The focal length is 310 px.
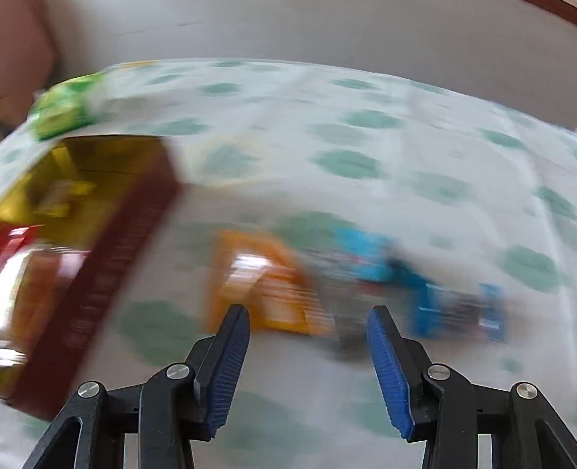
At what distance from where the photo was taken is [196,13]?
42.21 inches

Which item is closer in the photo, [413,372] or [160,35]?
[413,372]

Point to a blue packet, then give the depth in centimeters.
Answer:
[431,293], 17.4 centimeters

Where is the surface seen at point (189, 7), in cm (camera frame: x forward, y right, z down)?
(105.8, -45.4, -99.6)

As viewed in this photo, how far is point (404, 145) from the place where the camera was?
304mm

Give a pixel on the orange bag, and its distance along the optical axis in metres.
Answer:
(265, 283), 0.168 metres

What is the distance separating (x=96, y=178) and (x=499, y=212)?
15.92 inches

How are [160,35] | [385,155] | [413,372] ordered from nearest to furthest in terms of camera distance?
[413,372] → [385,155] → [160,35]

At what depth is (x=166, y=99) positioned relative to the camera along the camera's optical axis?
16.22 inches

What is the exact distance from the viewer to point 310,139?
0.314 m

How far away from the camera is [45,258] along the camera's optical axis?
0.600ft

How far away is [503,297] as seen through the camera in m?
0.180

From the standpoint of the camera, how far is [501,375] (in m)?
0.144

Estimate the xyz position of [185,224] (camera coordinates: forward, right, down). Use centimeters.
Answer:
(23.8, -8.2, -0.7)

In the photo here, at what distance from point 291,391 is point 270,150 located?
225 millimetres

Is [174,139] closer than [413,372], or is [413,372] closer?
[413,372]

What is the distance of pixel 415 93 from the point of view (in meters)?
0.402

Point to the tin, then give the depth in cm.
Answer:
(113,263), 18.7 cm

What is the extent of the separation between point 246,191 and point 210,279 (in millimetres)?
90

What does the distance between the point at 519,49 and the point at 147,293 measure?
121.6cm
